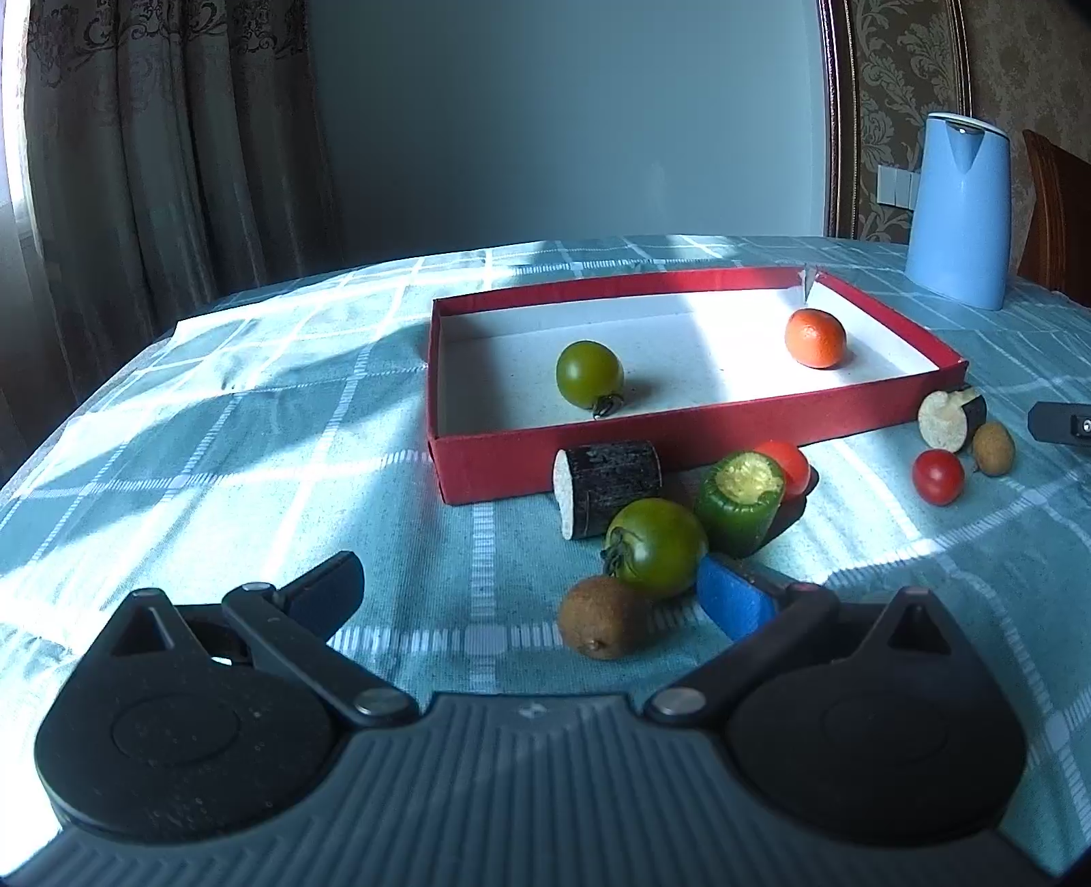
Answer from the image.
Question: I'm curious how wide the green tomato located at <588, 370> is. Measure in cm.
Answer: about 3.5 cm

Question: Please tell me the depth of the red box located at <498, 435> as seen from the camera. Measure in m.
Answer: about 0.195 m

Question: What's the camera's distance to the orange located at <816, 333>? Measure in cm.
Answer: about 28.1 cm

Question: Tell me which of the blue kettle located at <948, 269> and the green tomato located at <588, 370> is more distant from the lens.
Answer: the blue kettle

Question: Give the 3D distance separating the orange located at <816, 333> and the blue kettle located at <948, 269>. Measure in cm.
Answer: about 37.4 cm

